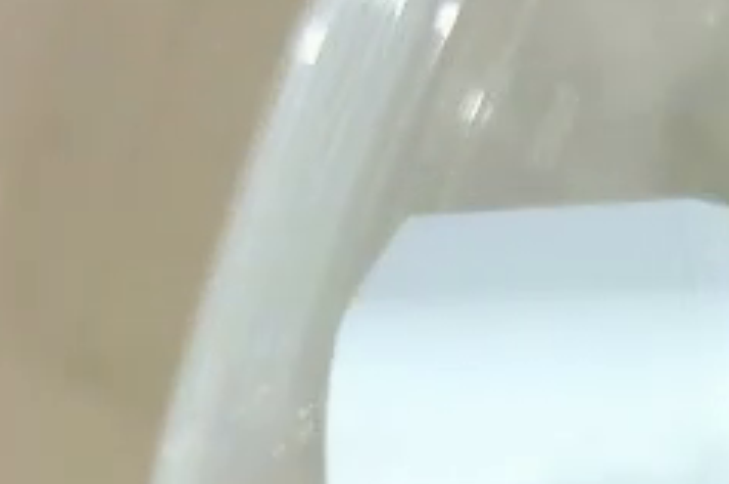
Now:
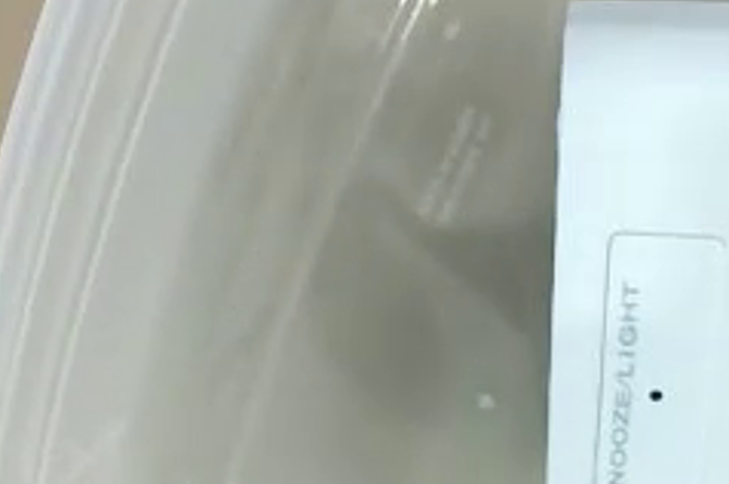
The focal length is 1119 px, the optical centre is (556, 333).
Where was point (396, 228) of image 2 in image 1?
[510, 176]
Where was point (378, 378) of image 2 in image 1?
hidden
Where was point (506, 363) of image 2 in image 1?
hidden
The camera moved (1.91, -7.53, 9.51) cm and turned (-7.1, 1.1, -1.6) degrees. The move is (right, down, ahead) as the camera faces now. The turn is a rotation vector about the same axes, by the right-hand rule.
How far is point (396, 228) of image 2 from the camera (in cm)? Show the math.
Same point in image 1: (510, 176)
Lens distortion: small
Without the rotation = (510, 176) rotated by (7.1, -1.1, 1.6) degrees = (493, 30)
Parallax in y = 30 - 228 = -198 px
Pixels from centre = 30 - 333 = -303 px
Depth = (focal length * move down - pixels from centre * move ahead) / parallax = (1119 * (-7.53) - (-303) * 9.51) / (-198) = (-8426.07 - (-2881.53)) / (-198) = -5544.54 / (-198) = 28.0 cm
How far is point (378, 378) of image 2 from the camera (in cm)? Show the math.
Same point in image 1: hidden, so can't triangulate
Estimated depth ≈ 29.4 cm
